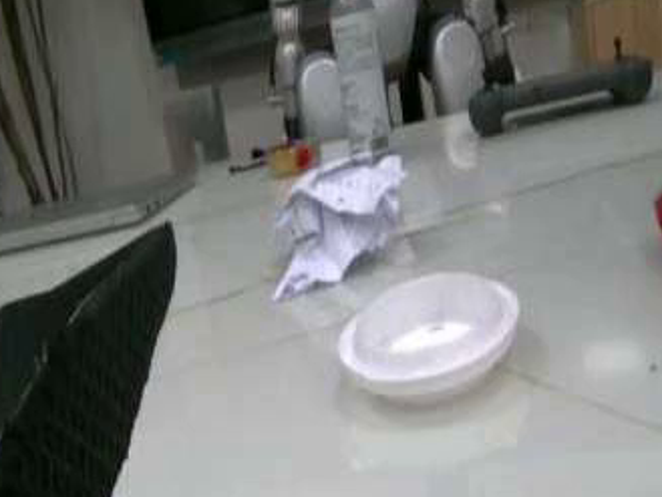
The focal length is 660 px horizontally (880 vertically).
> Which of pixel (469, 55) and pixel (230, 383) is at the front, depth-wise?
Pixel (230, 383).
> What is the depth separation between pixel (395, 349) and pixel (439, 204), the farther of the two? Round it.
23 centimetres.
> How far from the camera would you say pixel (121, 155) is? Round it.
289 centimetres.
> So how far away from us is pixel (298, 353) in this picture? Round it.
39 centimetres.
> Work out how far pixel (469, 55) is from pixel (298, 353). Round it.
77 centimetres.
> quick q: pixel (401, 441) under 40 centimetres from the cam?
Yes.
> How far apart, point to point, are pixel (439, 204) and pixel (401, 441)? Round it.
30 centimetres.
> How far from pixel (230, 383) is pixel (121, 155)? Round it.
267 centimetres.
